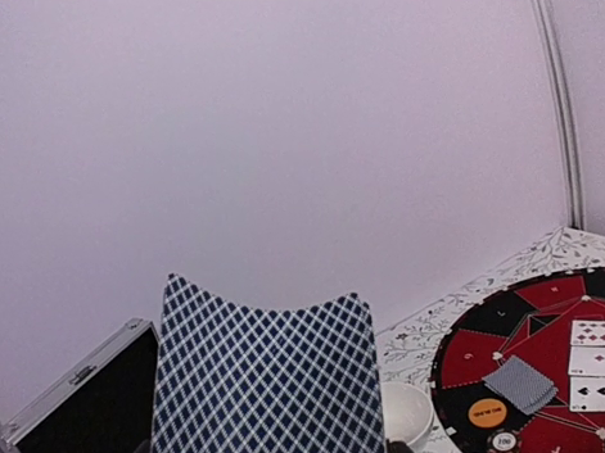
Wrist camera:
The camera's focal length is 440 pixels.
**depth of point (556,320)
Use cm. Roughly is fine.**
The camera is 60 centimetres from point (556,320).

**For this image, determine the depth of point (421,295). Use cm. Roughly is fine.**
75 centimetres, roughly.

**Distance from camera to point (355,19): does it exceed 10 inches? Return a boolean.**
true

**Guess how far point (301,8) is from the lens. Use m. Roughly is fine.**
I'd estimate 0.58 metres.

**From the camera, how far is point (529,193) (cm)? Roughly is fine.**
Point (529,193) sits about 83 centimetres away.

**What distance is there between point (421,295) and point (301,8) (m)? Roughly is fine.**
Around 0.51 metres, point to point.

